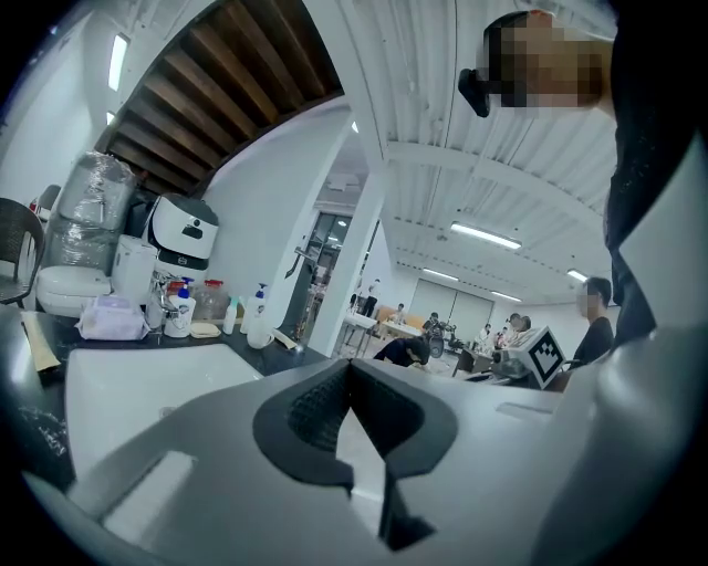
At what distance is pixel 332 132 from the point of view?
115.9cm

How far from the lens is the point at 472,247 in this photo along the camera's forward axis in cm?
316.2

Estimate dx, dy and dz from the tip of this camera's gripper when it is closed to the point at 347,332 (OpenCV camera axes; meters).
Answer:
(-0.081, 0.842, 2.694)

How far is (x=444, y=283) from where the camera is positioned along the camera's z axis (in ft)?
14.017

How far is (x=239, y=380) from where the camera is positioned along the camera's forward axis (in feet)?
1.054

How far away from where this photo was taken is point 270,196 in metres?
1.198

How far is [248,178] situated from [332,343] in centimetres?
197.8

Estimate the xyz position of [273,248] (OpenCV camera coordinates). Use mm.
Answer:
(-544, -225, 1090)

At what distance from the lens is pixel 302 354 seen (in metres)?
0.591

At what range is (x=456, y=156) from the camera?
1.366 metres

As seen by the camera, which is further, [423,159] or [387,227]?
[387,227]

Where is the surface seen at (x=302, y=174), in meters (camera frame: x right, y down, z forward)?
(-0.385, -0.829, 1.145)

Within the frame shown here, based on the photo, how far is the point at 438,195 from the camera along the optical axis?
221.2 cm

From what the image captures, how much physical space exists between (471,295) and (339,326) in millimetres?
4154

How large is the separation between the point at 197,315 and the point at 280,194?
1.074 m

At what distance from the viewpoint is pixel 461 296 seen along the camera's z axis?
13.694ft

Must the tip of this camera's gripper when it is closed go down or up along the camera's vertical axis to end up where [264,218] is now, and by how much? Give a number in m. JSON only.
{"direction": "up", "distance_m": 0.536}

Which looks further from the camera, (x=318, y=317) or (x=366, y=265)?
(x=366, y=265)

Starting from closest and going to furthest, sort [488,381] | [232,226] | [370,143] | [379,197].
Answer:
[488,381] < [232,226] < [370,143] < [379,197]

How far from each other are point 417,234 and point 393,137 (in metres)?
2.383

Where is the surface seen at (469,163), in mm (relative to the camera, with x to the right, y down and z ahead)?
(1231, -1234, 1324)

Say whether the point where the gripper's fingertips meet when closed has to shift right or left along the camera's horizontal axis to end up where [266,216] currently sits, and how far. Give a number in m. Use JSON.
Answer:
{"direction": "left", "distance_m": 0.676}

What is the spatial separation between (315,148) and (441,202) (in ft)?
6.886

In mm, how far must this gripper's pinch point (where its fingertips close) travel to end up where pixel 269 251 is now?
1177

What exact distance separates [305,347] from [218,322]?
47.9 centimetres

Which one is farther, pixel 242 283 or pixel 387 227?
pixel 387 227

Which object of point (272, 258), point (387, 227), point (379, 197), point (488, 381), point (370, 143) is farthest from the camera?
point (387, 227)
